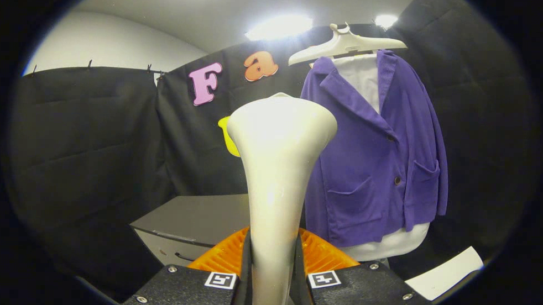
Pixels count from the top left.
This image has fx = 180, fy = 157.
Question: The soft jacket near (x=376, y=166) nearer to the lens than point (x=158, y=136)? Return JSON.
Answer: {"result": true}

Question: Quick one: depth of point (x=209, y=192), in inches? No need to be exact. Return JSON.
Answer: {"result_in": 45}

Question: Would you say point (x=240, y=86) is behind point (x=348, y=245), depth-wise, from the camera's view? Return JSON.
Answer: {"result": true}

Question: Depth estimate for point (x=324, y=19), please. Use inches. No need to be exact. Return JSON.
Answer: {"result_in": 82}

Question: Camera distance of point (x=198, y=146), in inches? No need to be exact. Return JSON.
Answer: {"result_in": 45}

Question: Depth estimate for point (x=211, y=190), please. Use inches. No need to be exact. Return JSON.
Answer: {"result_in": 45}

